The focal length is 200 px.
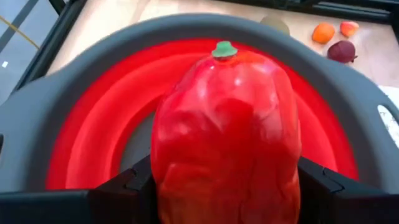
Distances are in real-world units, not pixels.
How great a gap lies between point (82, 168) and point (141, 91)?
0.069 m

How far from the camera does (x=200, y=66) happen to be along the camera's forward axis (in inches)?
2.99

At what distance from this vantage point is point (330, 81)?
132 millimetres

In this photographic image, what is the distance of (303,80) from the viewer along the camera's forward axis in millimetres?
144

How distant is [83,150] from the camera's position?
129 mm

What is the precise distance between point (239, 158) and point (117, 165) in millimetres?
115

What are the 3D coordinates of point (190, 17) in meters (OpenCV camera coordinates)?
(-0.007, -0.071, 0.147)

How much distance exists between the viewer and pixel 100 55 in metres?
0.128

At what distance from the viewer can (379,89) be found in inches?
4.91

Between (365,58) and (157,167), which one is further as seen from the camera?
(365,58)

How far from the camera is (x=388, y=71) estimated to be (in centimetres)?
42.1

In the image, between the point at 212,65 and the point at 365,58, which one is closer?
the point at 212,65

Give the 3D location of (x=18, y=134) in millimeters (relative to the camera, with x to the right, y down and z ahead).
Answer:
(-91, 10, 100)

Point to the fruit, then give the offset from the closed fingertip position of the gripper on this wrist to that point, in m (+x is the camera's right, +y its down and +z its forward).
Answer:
(227, 137), offset (-0.002, -0.012, -0.046)

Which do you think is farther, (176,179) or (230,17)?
(230,17)

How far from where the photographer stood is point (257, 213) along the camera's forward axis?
6.7cm

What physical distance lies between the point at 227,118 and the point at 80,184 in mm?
108

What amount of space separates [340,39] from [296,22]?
103 mm
